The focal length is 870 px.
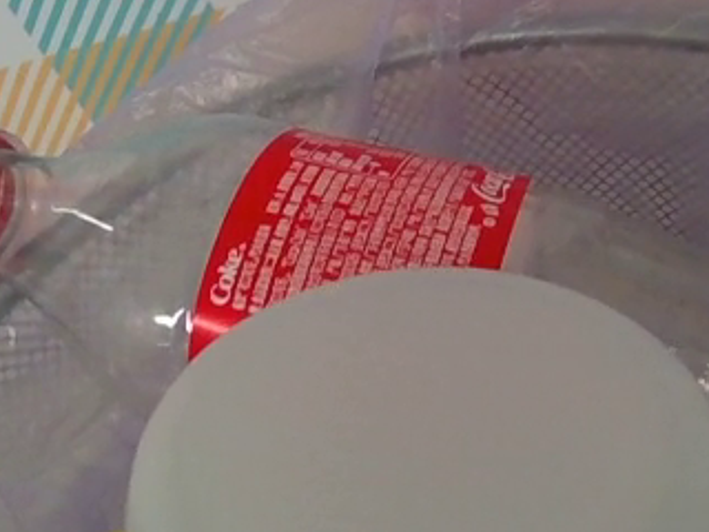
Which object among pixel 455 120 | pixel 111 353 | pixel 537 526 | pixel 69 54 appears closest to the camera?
pixel 537 526

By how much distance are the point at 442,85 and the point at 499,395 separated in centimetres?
13.5

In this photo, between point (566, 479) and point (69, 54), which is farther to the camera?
point (69, 54)

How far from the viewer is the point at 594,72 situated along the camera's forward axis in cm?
19.4

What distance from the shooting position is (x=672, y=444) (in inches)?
2.75

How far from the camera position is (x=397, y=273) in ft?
0.286

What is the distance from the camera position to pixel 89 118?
0.467 m

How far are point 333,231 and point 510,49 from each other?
78mm

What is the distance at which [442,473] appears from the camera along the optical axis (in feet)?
0.226

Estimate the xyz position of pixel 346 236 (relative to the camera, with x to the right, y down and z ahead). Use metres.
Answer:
(-0.001, -0.005, 0.140)

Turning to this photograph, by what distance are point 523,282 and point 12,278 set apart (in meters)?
0.128

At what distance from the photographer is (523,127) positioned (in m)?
0.208

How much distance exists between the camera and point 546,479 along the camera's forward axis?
6.8 centimetres

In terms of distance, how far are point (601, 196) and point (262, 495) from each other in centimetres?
17.4

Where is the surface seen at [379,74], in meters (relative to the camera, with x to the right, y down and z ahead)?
(0.006, -0.043, 0.193)

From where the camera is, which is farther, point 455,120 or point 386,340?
point 455,120

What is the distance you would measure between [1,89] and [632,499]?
44.2 cm

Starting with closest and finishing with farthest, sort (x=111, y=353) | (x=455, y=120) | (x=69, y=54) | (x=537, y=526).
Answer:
(x=537, y=526) → (x=111, y=353) → (x=455, y=120) → (x=69, y=54)

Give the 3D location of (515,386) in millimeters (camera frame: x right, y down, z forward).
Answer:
(14, 10, 75)

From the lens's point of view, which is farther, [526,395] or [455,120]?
[455,120]

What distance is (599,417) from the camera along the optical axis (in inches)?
2.83

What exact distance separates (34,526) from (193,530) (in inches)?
4.31

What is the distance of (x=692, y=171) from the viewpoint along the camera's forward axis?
203mm
